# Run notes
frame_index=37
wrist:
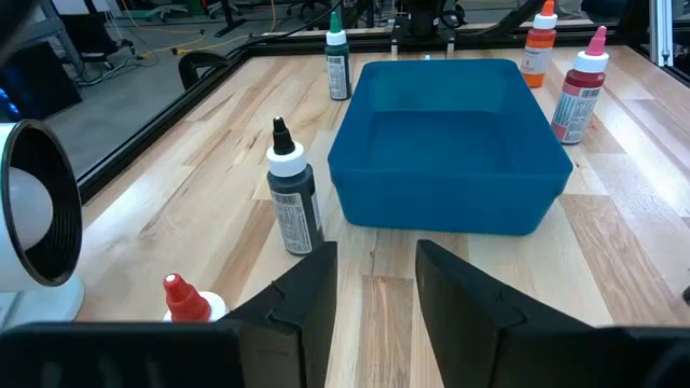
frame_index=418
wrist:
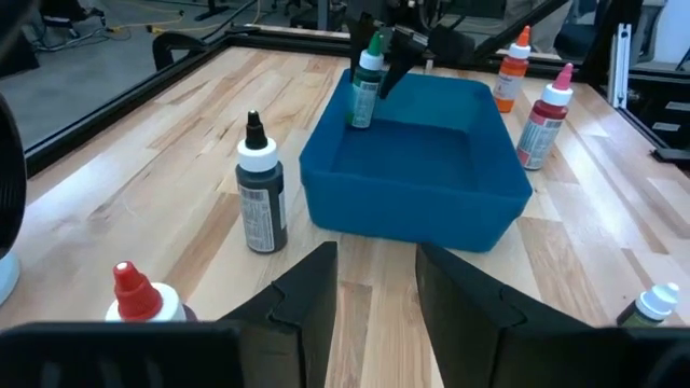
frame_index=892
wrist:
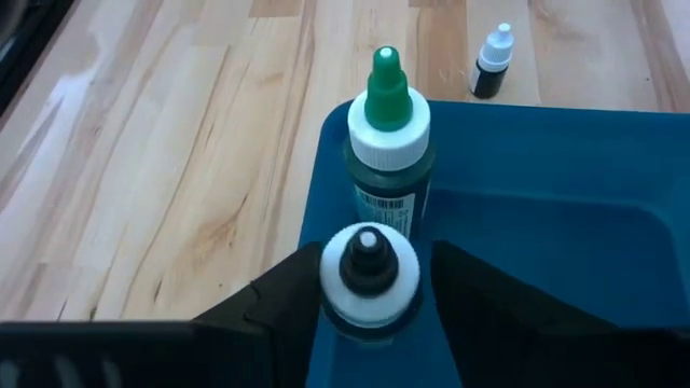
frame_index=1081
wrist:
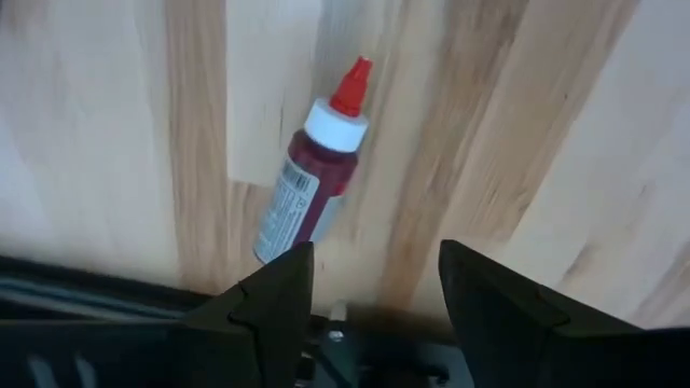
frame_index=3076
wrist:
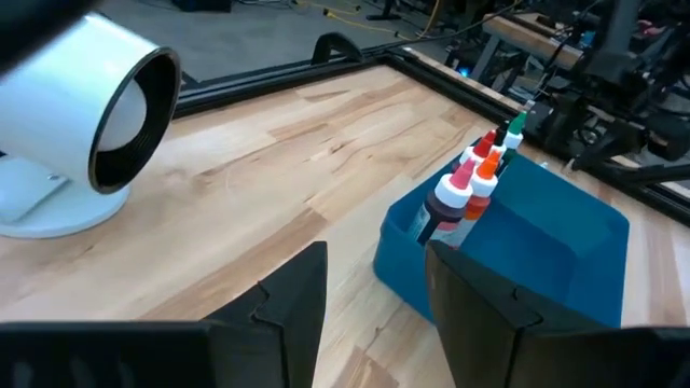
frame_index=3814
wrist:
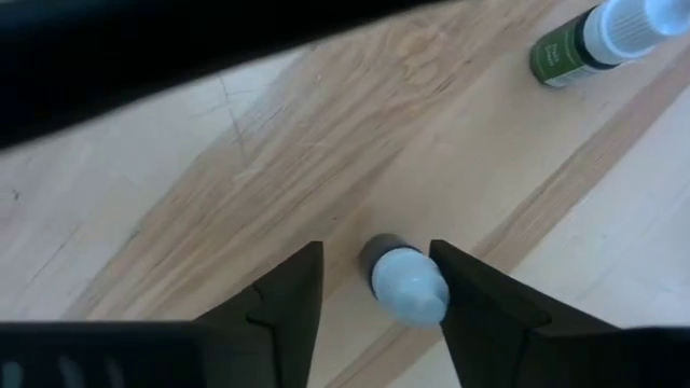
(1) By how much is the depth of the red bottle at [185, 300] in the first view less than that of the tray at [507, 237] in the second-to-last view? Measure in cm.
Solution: 27.3 cm
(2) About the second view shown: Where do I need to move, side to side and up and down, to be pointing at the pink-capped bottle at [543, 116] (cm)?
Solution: Right 20.3 cm, up 0.9 cm
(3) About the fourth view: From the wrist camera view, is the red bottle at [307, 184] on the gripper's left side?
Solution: Yes
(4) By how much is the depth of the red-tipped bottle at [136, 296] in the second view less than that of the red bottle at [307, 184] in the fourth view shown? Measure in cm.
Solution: 3.4 cm
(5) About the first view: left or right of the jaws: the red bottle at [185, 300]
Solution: Left
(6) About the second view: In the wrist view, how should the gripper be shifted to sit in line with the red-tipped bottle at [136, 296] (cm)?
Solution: Left 8.9 cm, down 2.4 cm
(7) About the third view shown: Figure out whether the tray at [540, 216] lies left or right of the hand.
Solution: Right
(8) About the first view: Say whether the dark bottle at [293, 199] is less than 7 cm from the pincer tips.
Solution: No
